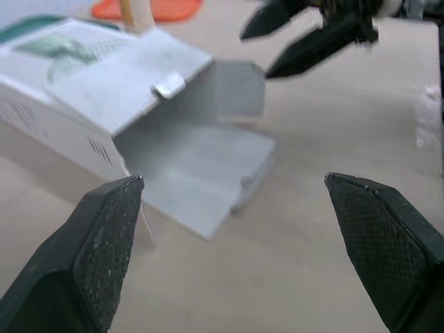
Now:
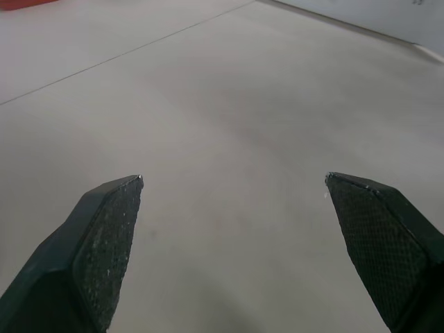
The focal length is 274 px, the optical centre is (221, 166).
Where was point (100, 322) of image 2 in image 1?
on the gripper
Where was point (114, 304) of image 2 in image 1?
on the gripper
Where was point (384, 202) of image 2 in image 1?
on the gripper
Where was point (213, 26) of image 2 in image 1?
hidden
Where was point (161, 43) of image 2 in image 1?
hidden
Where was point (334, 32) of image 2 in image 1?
hidden
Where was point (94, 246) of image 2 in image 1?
on the gripper
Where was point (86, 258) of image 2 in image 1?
on the gripper
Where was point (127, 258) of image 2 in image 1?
on the gripper
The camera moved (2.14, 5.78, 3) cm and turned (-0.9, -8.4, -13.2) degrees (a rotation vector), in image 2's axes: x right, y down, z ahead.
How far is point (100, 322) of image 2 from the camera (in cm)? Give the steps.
In image 1: it moves with the camera, so can't triangulate
Depth by eye ≈ 6.4 cm
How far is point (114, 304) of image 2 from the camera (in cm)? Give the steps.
In image 1: it moves with the camera, so can't triangulate
Depth by eye ≈ 7.1 cm
